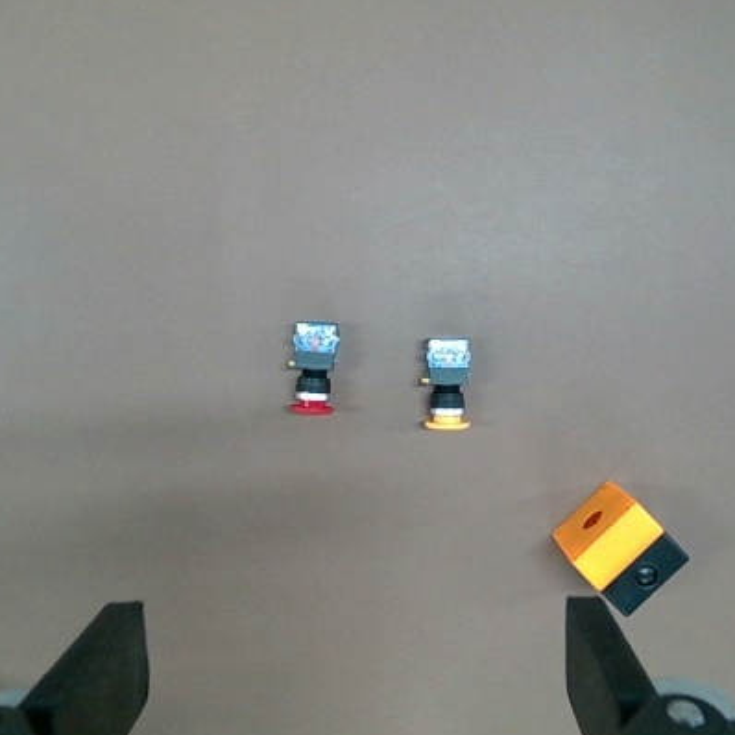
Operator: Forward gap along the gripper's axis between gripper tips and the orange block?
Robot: approximately 38.8 centimeters
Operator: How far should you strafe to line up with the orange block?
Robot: 17.9 centimeters to the right
